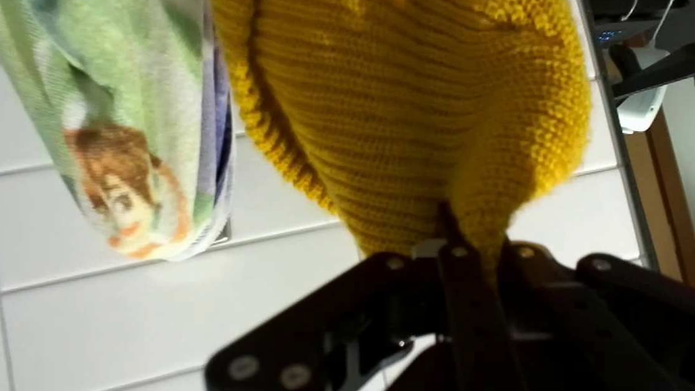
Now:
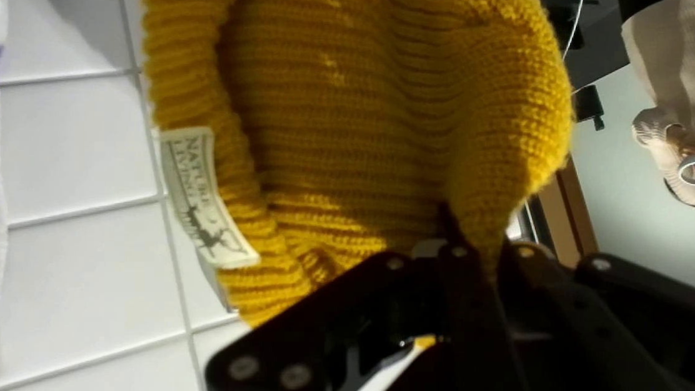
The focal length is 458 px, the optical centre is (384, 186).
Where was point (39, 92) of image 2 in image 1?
hidden
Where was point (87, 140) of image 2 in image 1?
hidden
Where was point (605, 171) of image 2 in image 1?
out of view
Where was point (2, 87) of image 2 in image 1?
hidden
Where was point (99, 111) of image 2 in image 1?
hidden
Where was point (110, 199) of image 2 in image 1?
hidden
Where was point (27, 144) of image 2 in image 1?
hidden
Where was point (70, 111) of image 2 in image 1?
hidden
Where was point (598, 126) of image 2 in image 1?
out of view
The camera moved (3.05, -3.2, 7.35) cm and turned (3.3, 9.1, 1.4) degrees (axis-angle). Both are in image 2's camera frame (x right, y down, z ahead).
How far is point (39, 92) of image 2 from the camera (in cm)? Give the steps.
In image 1: hidden, so can't triangulate
Estimated depth ~ 23.8 cm
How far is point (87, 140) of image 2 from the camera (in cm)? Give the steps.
In image 1: hidden, so can't triangulate
Estimated depth ~ 24.1 cm
